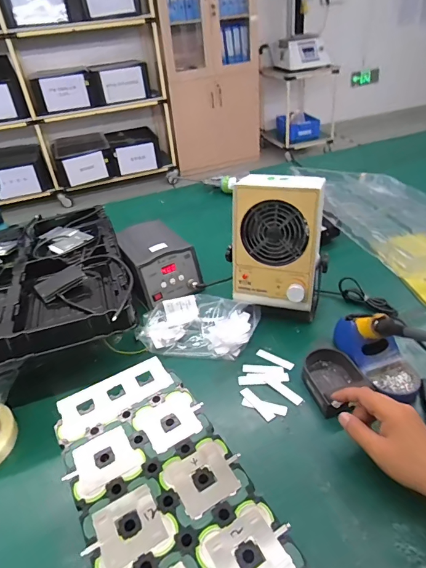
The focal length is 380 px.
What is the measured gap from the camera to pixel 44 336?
0.528 m

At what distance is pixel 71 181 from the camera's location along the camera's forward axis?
2.618m

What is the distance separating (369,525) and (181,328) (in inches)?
15.32

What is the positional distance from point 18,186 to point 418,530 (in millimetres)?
2790

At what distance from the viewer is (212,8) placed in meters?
2.356

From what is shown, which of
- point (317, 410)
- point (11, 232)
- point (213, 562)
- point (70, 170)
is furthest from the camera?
point (70, 170)

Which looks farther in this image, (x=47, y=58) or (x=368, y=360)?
(x=47, y=58)

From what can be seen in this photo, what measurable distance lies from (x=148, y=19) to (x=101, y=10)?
283mm

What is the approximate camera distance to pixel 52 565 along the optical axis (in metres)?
0.428

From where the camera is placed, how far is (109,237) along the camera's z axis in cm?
75.0

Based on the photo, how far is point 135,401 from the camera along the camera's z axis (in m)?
0.420

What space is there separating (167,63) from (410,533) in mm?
2740

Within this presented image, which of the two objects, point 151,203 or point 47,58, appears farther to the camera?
point 47,58

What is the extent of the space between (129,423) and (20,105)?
260.2 centimetres

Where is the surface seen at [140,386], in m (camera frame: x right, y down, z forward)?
(-0.083, 0.116, 0.436)

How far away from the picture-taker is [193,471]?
35.1cm

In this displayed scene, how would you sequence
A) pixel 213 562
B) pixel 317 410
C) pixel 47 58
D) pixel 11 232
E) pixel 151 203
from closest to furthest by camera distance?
pixel 213 562 < pixel 317 410 < pixel 11 232 < pixel 151 203 < pixel 47 58

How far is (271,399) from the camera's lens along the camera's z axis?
57.4cm

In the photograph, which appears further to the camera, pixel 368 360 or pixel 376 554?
pixel 368 360

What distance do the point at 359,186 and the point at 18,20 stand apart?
224.2cm

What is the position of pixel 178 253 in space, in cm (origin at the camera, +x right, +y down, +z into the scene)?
(-6.9, -6.2, 76.4)

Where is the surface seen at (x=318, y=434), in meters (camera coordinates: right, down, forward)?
(0.142, 0.202, 0.521)

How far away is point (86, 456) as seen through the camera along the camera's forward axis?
370mm
